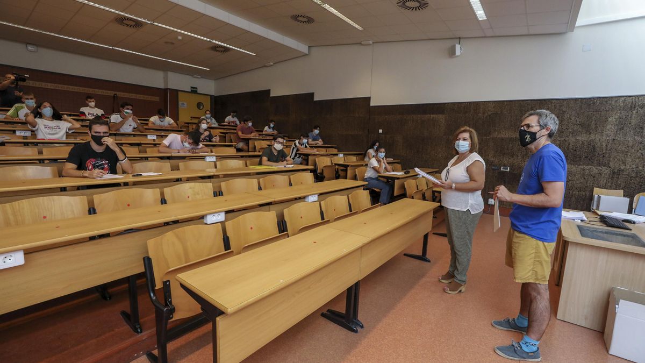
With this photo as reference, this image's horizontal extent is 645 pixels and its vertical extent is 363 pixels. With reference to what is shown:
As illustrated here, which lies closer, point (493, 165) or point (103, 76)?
point (493, 165)

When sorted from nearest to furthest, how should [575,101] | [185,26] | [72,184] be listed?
[72,184] < [575,101] < [185,26]

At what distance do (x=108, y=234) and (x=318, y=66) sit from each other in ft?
28.9

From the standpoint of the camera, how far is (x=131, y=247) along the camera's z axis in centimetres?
204

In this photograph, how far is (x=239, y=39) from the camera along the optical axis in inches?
333

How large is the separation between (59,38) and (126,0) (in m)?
4.83

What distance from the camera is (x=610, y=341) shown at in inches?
81.7

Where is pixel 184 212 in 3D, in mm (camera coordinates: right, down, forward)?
(-1112, 250, 2375)

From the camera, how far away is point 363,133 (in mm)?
8930

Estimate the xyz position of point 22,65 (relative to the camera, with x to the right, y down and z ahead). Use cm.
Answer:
(-988, -381, 975)

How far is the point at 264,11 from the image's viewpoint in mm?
6871

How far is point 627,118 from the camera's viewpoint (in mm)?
5363

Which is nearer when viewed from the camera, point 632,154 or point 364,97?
point 632,154

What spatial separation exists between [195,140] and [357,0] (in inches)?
159

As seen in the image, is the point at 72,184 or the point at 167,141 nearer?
the point at 72,184

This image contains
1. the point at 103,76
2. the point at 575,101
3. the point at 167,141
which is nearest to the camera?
the point at 167,141

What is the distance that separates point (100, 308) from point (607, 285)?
3.93 m

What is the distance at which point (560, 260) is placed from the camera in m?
3.08

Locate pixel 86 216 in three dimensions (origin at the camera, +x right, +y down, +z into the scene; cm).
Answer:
(-172, 25, 215)

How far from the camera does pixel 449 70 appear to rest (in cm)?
714

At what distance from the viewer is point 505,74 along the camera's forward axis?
6.44 m

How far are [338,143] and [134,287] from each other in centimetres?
797

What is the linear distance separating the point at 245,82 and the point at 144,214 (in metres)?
11.5
